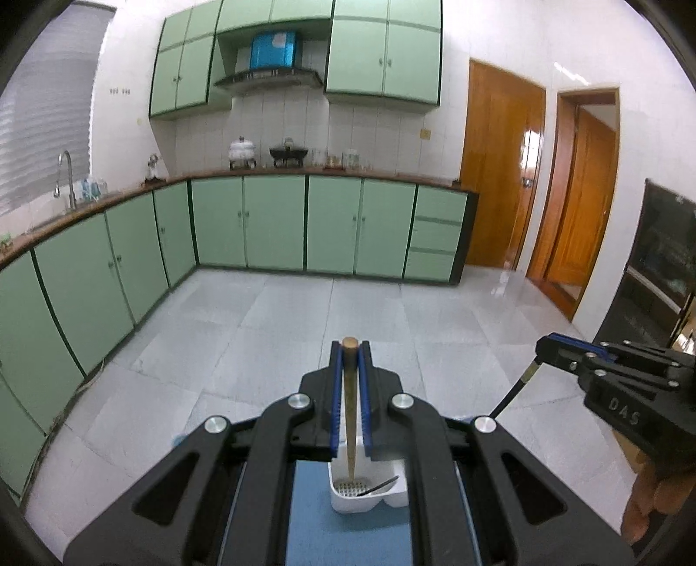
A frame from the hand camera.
Q: Between the white utensil holder at (370, 501) and the surface at (232, 146), which is at greater depth?
A: Given the white utensil holder at (370, 501) and the surface at (232, 146), the farther one from the lens is the surface at (232, 146).
Q: Distance of the surface at (209, 332) from the lens?
A: In camera coordinates, the surface at (209, 332) has a depth of 1.34 m.
Q: I want to know how far the tiled floor at (305, 327) is from the camera.
A: The camera sees the tiled floor at (305, 327) at a depth of 1.47 m.
Q: Looking at this photo, what's the depth of the surface at (246, 377)?
A: From the lens, the surface at (246, 377) is about 1.10 m away.
Q: Tell me the distance between the camera and the surface at (456, 161).
A: Measured from the camera, the surface at (456, 161) is 2.03 m away.
Q: Pick the farther one: the surface at (163, 327) or the surface at (255, 186).
A: Checking the surface at (163, 327) against the surface at (255, 186), the farther from the camera turns out to be the surface at (255, 186).
Q: So how far away from us is the surface at (305, 439) in this picture?
A: Measured from the camera, the surface at (305, 439) is 0.06 m away.
Q: What's the distance between the tiled floor at (305, 327) and the white utensil holder at (370, 501)?
A: The segment joining the tiled floor at (305, 327) and the white utensil holder at (370, 501) has a length of 1.28 m.
